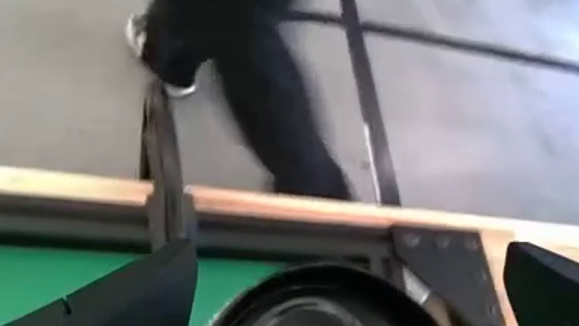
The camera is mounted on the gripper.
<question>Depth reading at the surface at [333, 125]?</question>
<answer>approximately 4.8 feet</answer>
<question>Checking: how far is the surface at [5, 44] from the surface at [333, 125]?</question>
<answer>approximately 3.0 feet</answer>
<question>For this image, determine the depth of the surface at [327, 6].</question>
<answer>approximately 6.0 feet</answer>
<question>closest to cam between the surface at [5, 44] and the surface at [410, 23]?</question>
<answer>the surface at [5, 44]</answer>
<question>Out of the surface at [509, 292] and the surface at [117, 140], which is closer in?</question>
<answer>the surface at [509, 292]</answer>
